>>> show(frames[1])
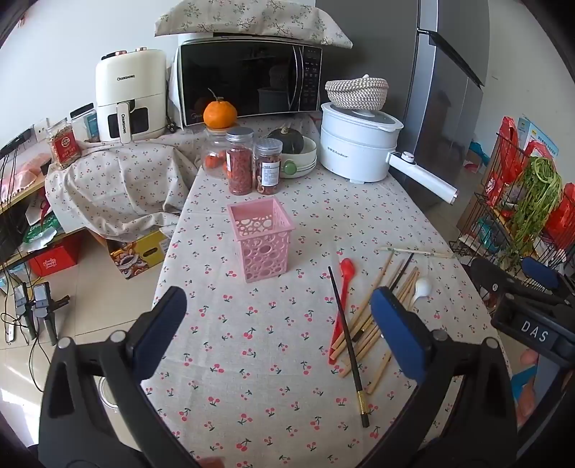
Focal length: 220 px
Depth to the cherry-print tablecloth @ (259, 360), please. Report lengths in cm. approx. 24.1 centimeters
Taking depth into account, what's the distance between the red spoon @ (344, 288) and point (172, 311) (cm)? approx. 29.1 centimeters
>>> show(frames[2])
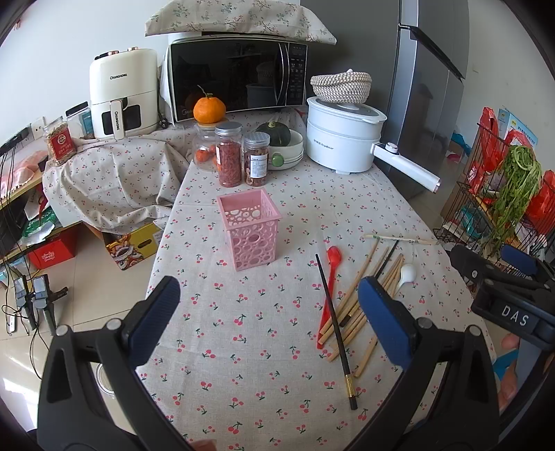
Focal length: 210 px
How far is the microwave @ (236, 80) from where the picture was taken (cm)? approx. 54.2 centimeters
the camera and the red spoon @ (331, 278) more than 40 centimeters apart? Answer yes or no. no
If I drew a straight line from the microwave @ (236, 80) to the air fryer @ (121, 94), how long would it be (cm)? approx. 35.0 centimeters
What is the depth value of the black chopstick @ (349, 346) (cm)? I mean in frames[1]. approx. 24.7 centimeters
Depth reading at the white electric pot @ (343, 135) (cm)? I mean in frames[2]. approx. 48.8 centimeters
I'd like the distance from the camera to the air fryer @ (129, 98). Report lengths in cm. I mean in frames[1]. approx. 43.4 centimeters
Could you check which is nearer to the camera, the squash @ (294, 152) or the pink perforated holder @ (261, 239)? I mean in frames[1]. the pink perforated holder
